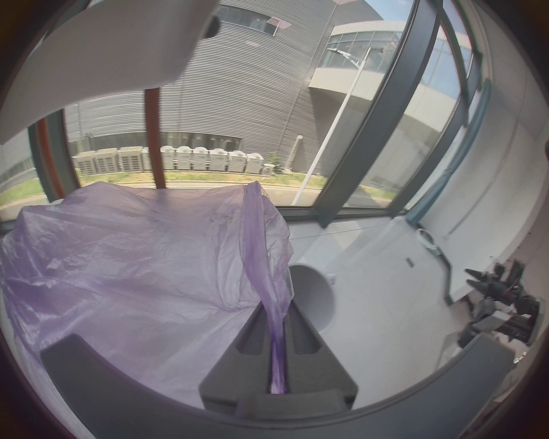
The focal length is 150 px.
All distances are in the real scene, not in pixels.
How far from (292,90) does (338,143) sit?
1.352 ft

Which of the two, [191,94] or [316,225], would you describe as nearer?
[191,94]

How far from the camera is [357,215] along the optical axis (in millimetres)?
1348

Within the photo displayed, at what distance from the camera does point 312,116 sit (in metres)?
0.584

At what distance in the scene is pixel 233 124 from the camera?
1.685ft

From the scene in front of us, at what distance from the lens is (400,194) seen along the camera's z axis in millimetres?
1601

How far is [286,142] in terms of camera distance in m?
0.656

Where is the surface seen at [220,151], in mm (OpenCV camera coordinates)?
(-231, -292, 578)

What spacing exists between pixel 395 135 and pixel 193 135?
1.315 meters

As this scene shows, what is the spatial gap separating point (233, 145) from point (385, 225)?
1.842m

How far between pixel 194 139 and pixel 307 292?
727 mm

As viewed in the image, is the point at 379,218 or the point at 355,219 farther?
the point at 379,218

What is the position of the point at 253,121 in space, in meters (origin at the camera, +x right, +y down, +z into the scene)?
(-0.085, -0.397, 0.531)

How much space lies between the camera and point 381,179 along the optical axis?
1.185 metres

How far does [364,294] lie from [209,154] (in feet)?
3.602

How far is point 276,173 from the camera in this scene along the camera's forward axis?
0.775 metres

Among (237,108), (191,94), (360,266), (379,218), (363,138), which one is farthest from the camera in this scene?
(379,218)

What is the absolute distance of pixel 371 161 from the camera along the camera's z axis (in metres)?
0.705

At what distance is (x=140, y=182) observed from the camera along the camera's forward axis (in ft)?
1.671

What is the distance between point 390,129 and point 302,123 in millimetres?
474

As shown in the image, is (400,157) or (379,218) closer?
(400,157)

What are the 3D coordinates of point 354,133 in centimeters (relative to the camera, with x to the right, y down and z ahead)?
(46.0, -49.9, 71.9)

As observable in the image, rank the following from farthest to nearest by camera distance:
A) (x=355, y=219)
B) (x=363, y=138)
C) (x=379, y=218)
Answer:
(x=379, y=218)
(x=355, y=219)
(x=363, y=138)
